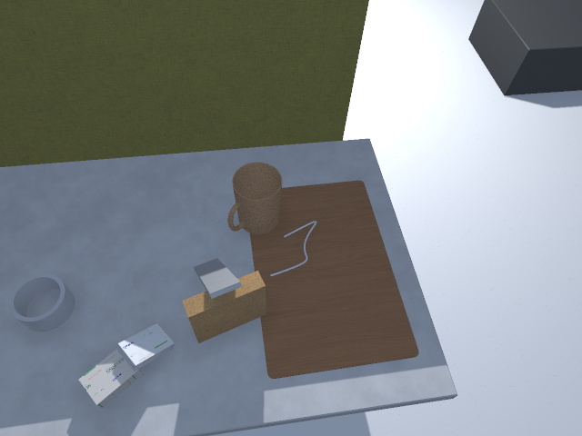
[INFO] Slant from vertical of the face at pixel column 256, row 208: 3 degrees
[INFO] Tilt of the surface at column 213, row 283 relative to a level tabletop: 48 degrees
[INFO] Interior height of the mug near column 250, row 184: 12 centimetres
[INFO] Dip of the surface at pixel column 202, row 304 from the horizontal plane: 0 degrees
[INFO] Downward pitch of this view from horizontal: 55 degrees
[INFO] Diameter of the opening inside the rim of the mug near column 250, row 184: 9 centimetres
